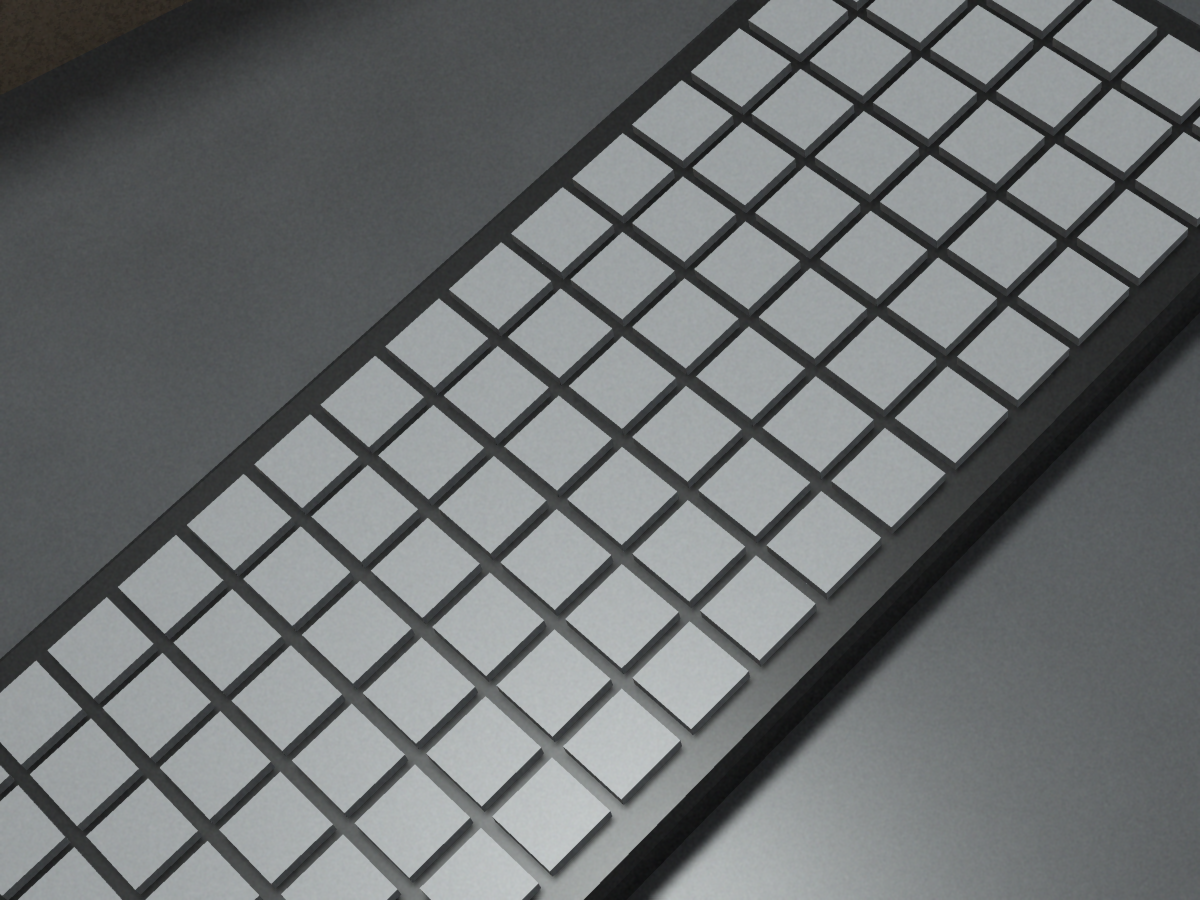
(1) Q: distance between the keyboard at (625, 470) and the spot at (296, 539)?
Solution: Around 2.7 in.
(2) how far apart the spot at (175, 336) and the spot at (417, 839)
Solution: 5.8 in or so.
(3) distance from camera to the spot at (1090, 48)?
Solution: Its depth is about 18.9 in.
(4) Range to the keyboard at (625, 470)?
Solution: Somewhere near 17.5 in.
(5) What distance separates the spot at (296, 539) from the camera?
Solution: It's about 17.7 in away.
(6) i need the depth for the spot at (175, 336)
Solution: Looks like 19.7 in.
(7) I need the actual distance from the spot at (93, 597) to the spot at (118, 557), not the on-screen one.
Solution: My estimate is 0.4 in.
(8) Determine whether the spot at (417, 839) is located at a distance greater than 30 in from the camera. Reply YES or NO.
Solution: NO
